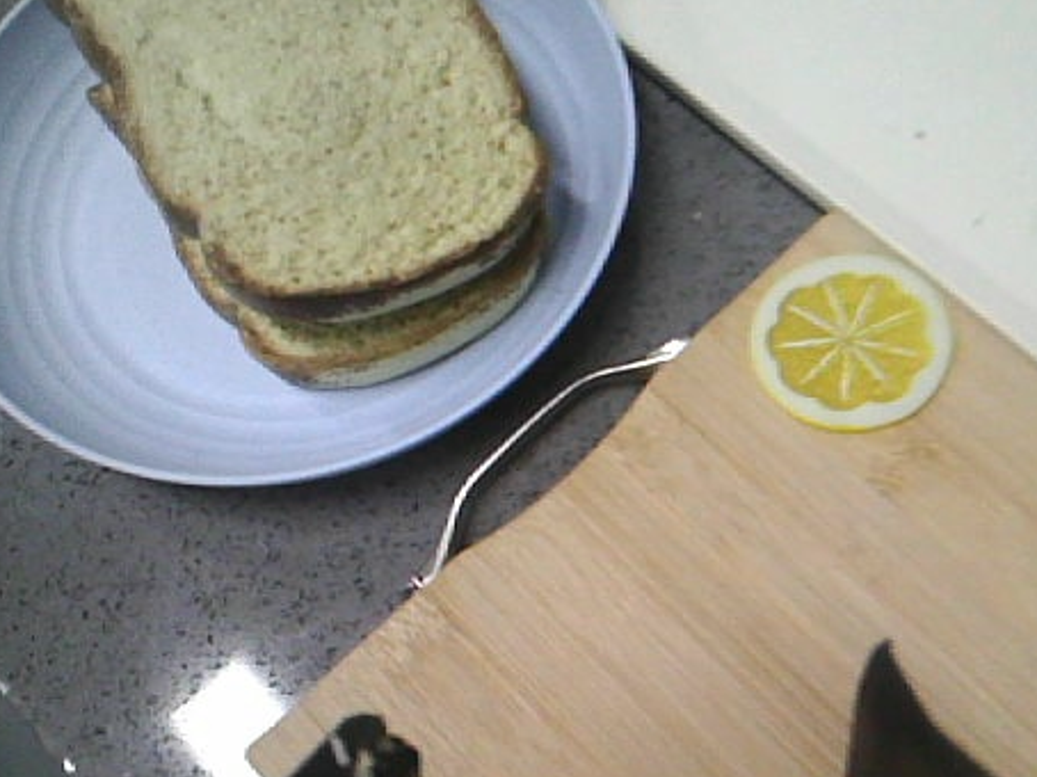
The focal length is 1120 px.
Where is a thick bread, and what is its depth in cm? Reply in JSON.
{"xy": [323, 113], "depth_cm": 32.7}
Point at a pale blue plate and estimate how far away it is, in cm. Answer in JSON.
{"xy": [69, 302], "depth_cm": 37.0}
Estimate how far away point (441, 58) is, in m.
0.337
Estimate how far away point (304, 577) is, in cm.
33.8
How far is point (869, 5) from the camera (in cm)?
39.7
